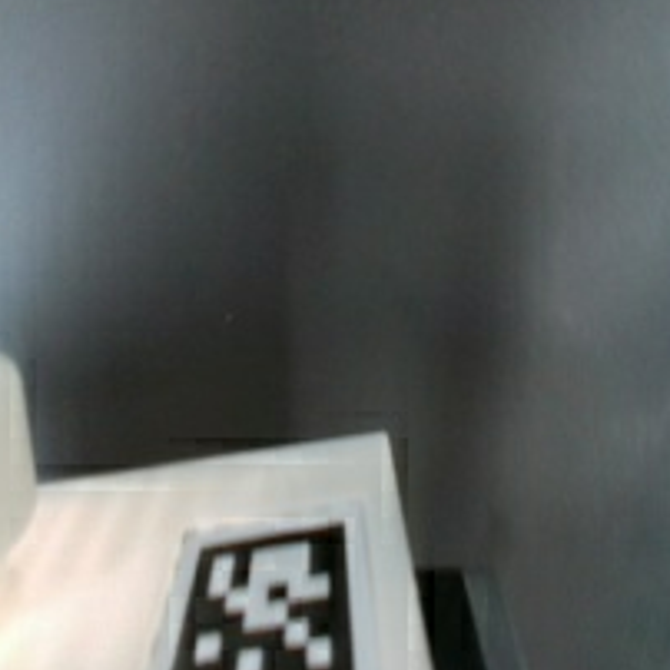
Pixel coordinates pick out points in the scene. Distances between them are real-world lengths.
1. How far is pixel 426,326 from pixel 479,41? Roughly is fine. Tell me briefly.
Straight line: 36 mm.
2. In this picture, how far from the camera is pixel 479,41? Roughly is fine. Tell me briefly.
Pixel 479,41 sits about 108 mm away.
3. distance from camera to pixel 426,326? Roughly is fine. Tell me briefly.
About 117 mm from the camera.
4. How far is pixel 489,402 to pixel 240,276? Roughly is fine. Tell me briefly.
Just about 59 mm.
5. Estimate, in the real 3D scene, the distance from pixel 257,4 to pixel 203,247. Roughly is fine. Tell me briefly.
Just about 30 mm.
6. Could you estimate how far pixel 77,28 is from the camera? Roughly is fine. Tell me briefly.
Close to 105 mm.
